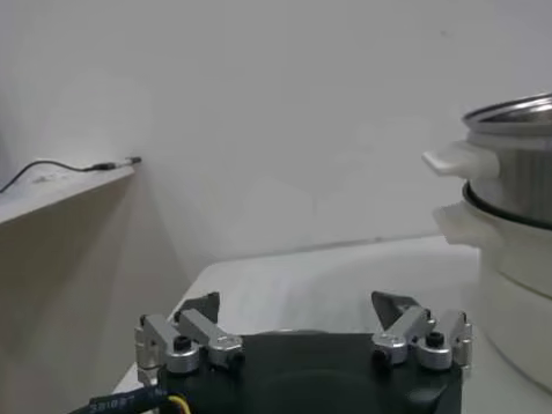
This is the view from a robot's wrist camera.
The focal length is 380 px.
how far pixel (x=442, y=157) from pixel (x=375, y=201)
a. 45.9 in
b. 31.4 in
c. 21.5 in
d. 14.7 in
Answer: d.
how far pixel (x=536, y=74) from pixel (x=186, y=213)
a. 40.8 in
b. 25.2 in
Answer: b.
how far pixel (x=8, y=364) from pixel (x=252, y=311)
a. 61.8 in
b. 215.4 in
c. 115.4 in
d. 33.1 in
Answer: d.
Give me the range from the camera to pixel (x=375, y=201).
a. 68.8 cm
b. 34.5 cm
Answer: a.
